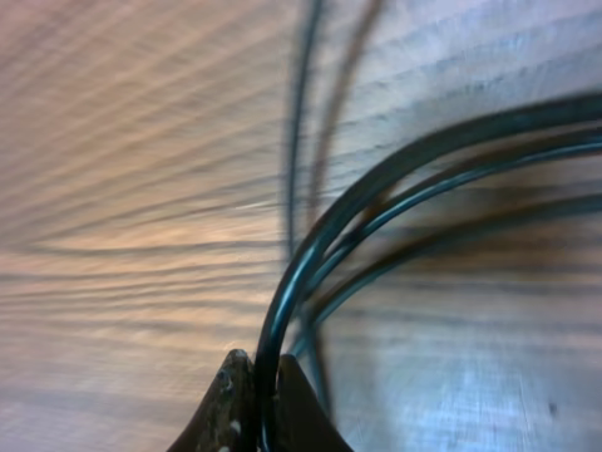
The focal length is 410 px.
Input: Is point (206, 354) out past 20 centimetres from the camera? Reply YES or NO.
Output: NO
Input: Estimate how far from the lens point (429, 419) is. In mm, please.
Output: 125 millimetres
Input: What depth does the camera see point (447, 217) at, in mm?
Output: 113 millimetres
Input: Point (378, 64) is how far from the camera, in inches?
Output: 4.4 inches
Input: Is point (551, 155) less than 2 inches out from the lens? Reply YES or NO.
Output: NO
